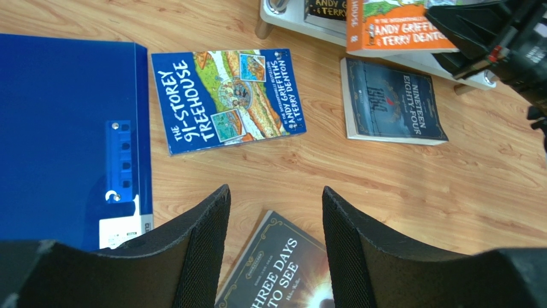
If a pan meant to centre the dark blue-grey book at (390,107) went the wrong way, which edge of the view would the dark blue-grey book at (390,107) drift toward, left or right?
(A) right
(B) left
A
If you swept your gaze across the photo from one side edge to the other, which edge, right or left, should you start from to reach the dark blue-grey book at (390,107) as late as possible?
(A) right
(B) left
B
When painting this scene from back to front, would the dark blue-grey book at (390,107) be painted before the orange book at (390,28)?
(A) no
(B) yes
B
If the two objects were actually the same size, which would look smaller in the image, the orange book at (390,28) or the dark blue-grey book at (390,107)?
(A) the orange book
(B) the dark blue-grey book
B
Counting pixel columns from the left edge, does the orange book at (390,28) sit in a lower-numbered column than the blue book at (230,105)?
(A) no
(B) yes
A
Cropping slivers off the image's lower edge, which object is lost sooner, the orange book at (390,28) or the blue book at (230,105)?
(A) the blue book
(B) the orange book
A
